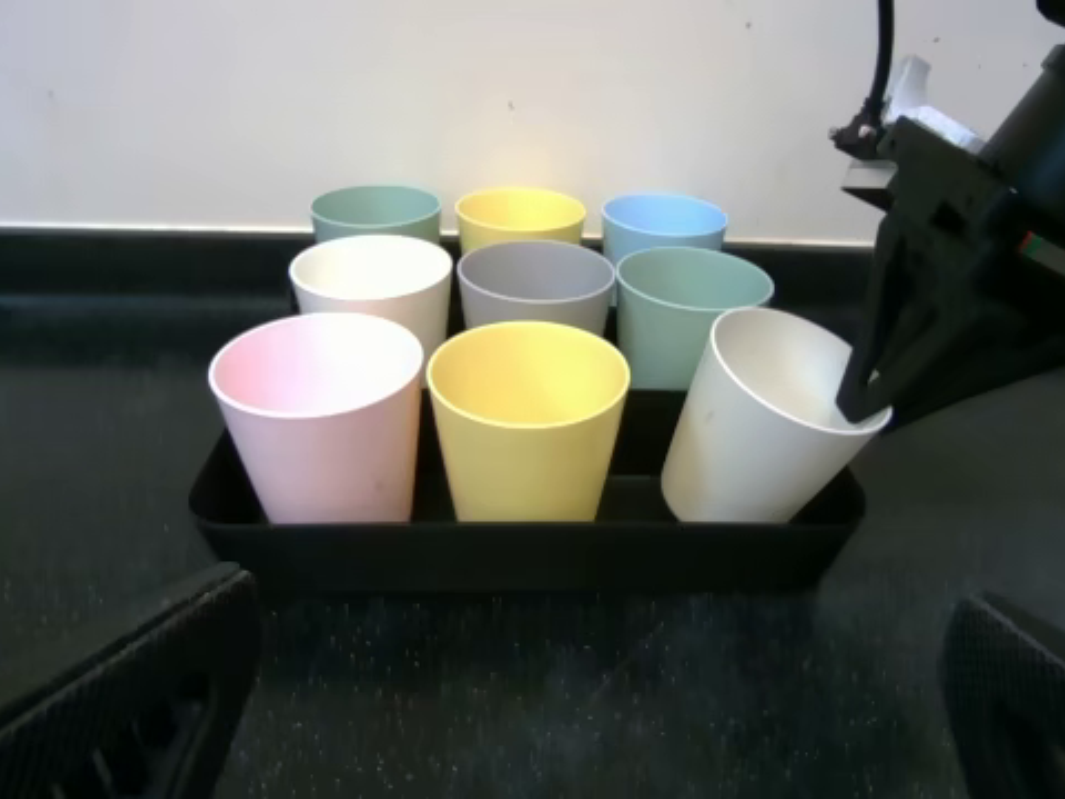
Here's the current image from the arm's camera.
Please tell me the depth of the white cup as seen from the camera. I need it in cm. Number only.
25

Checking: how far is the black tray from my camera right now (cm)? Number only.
27

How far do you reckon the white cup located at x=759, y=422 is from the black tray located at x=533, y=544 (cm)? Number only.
9

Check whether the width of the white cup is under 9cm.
Yes.

